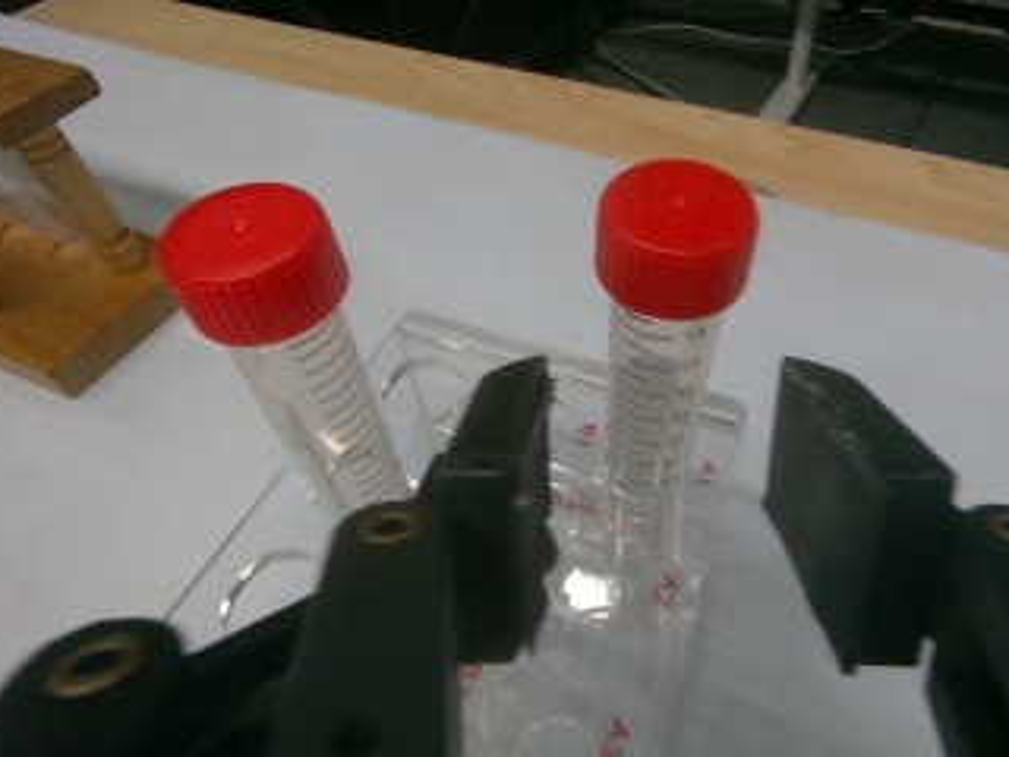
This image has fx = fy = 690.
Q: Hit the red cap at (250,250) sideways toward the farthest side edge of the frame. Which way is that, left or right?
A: right
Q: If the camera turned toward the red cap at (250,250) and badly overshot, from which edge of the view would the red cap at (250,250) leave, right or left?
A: right
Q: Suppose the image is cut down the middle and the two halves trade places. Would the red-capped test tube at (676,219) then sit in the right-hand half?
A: no
